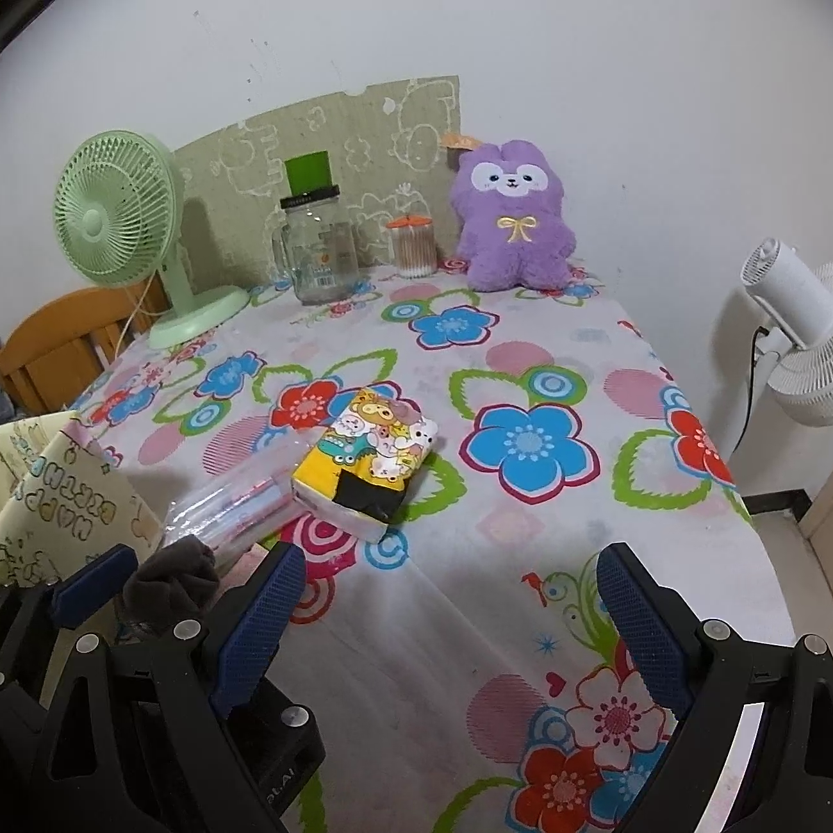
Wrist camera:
**Which would be less likely to stick out past the edges of a small coaster if placed on it, the yellow cartoon tissue pack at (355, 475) or the purple bunny toy?**
The yellow cartoon tissue pack

**If a report wrongly lists one of the yellow cartoon tissue pack or the purple bunny toy as the smaller, which one does it list?**
The purple bunny toy

**If a laser pointer held at the purple bunny toy put its dot on the yellow cartoon tissue pack, in which direction across the image was it shining, left or right?**
Left

**Is the yellow cartoon tissue pack's pixel column index in the image higher than the purple bunny toy's?**
No

**If the purple bunny toy gets picked up only if it is not farther from the camera than the yellow cartoon tissue pack, does the purple bunny toy get picked up?**
No

